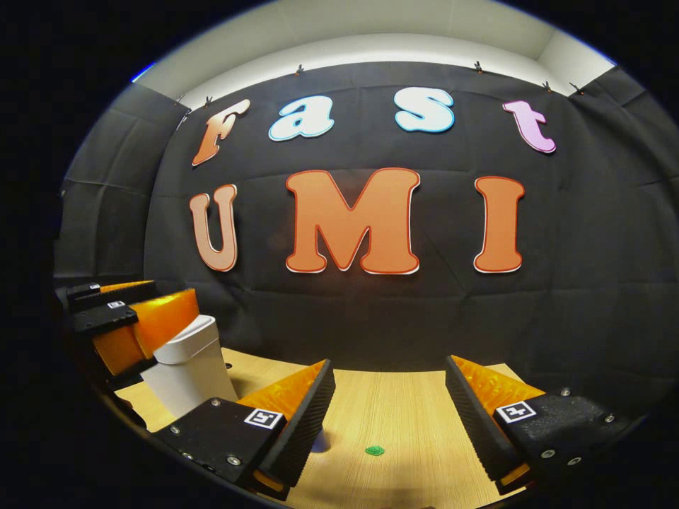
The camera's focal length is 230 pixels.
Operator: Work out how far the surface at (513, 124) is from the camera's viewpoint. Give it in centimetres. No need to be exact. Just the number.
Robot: 44
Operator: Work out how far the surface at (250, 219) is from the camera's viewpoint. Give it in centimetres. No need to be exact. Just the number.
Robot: 67
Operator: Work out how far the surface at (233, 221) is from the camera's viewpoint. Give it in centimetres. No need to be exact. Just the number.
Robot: 68
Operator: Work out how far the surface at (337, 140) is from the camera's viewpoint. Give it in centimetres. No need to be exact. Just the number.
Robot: 59
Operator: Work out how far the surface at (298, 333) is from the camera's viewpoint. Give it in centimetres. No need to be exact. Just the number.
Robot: 66
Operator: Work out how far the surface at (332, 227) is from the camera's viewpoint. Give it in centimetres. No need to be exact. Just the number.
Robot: 59
